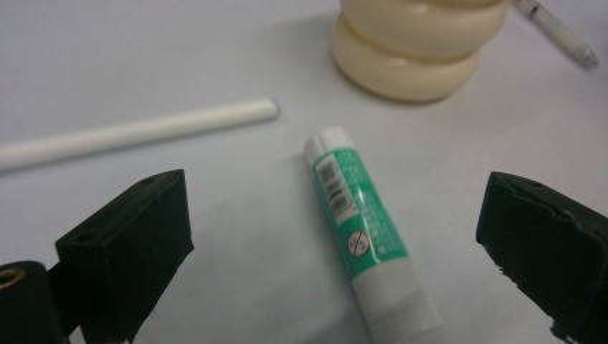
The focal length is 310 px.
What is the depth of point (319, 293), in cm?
13.2
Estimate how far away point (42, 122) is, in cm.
17.6
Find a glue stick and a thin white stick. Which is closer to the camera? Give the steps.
Glue stick: pixel (366, 231), depth ~ 12.6 cm
Thin white stick: pixel (135, 132), depth ~ 17.6 cm
Depths: 12.6 < 17.6
Closer to the camera: glue stick
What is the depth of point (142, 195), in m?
0.075
